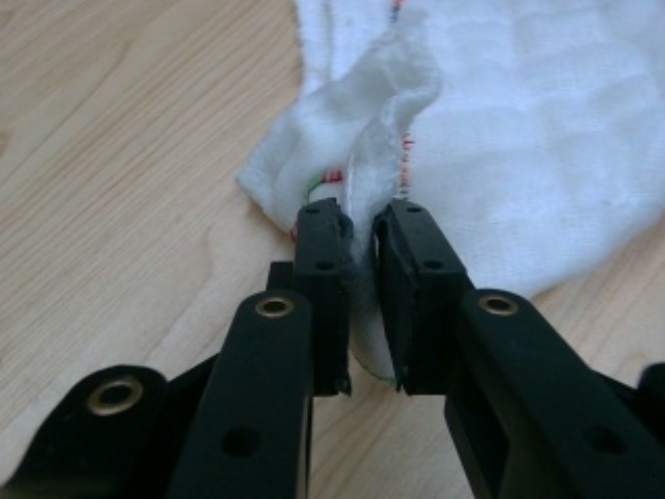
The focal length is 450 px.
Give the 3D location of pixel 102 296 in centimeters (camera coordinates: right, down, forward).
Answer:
(-7.3, 1.5, 14.2)

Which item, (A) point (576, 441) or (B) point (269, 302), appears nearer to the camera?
(A) point (576, 441)

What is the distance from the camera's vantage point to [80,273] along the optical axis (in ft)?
0.477

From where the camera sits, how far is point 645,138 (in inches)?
4.89

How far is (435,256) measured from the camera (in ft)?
0.272

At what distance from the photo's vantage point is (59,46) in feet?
0.640

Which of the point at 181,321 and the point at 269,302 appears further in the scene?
the point at 181,321

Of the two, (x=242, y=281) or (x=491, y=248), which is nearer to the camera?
(x=491, y=248)

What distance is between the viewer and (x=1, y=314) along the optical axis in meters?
0.139

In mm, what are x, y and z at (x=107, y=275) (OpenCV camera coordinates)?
(-74, 8, 145)

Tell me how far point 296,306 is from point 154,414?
2.7cm

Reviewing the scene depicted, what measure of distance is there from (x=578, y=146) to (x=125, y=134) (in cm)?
15.7

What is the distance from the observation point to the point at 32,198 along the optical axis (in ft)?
0.521

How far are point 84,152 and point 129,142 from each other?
1.7 centimetres

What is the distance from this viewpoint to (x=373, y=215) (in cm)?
10.7

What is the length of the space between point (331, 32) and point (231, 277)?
0.382 feet

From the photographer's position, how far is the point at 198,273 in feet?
0.476
